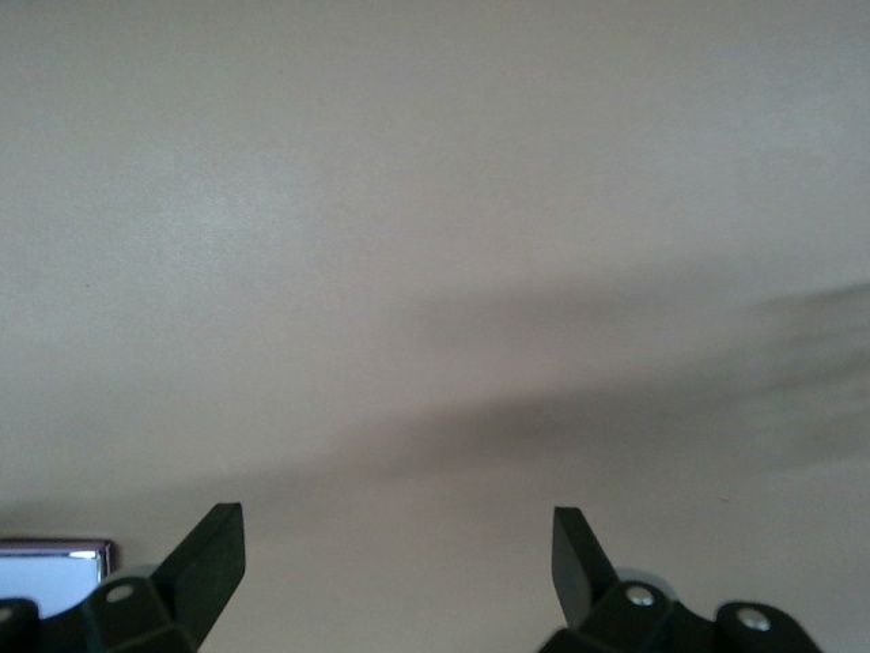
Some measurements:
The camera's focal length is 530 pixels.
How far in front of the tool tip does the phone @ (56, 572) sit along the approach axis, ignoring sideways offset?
13.5 cm

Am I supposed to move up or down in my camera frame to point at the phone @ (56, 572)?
down

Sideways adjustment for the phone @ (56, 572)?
21.3 cm to the left

